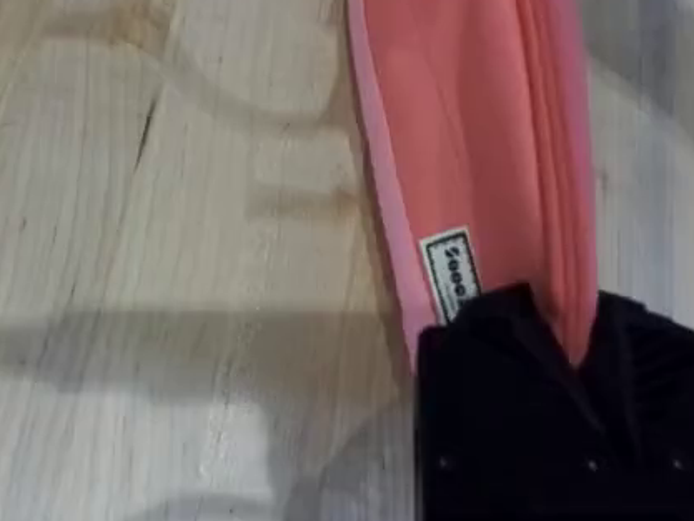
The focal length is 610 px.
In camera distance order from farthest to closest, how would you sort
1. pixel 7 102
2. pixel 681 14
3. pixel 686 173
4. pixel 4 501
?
1. pixel 681 14
2. pixel 686 173
3. pixel 7 102
4. pixel 4 501

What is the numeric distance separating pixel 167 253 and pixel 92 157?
4.9 cm

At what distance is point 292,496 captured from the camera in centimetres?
23.5

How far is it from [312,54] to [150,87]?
0.232 ft

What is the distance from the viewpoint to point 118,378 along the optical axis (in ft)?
0.77

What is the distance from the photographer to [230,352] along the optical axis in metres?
0.24

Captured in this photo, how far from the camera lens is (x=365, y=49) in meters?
0.23

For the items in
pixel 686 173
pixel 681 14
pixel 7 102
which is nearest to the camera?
pixel 7 102

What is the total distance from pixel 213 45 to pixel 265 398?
152 mm

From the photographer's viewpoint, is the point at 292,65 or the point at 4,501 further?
the point at 292,65

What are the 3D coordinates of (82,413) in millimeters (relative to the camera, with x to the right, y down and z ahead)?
(-95, 55, 230)

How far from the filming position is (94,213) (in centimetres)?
24.6

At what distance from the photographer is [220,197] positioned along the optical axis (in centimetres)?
25.5

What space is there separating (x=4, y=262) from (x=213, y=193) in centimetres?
7.9

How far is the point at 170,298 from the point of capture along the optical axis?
0.24 meters

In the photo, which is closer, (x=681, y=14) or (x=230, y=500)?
(x=230, y=500)

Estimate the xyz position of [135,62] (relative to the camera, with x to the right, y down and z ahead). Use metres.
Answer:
(-0.087, -0.083, 0.261)

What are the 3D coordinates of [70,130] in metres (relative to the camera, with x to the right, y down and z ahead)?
(-0.108, -0.051, 0.251)

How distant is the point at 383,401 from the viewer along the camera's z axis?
0.25 metres

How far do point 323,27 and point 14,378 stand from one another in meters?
0.19

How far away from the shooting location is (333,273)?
10.09 inches

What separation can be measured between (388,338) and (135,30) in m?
0.17

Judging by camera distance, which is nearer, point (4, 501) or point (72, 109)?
point (4, 501)
